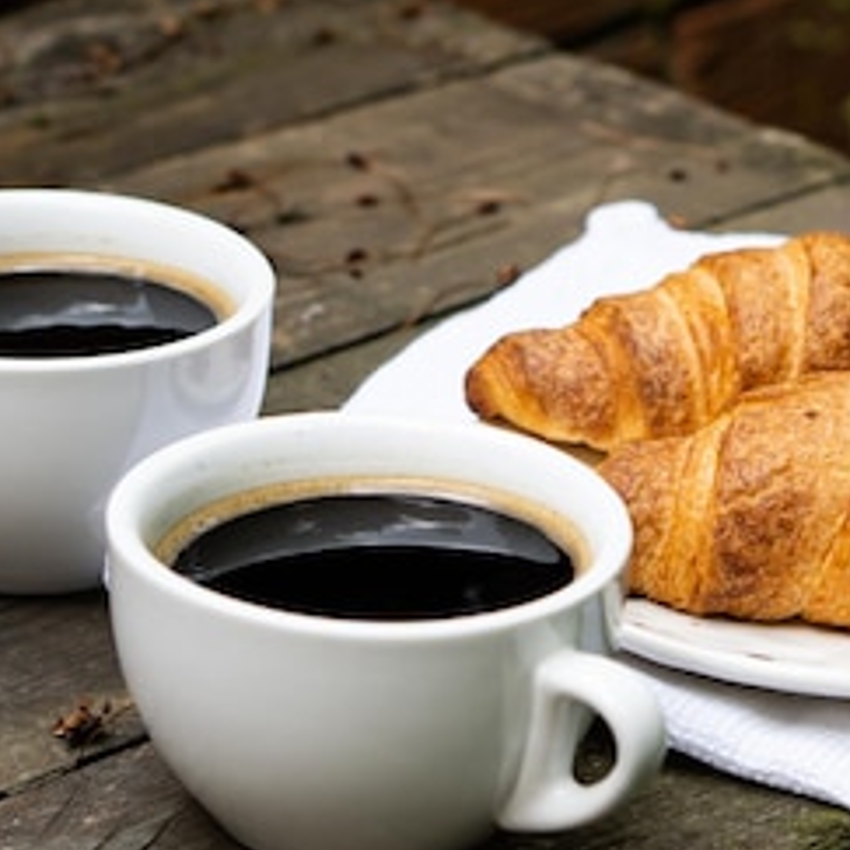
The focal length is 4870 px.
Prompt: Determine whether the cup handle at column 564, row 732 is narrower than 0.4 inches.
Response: no

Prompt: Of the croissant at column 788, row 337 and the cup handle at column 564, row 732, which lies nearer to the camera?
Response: the cup handle

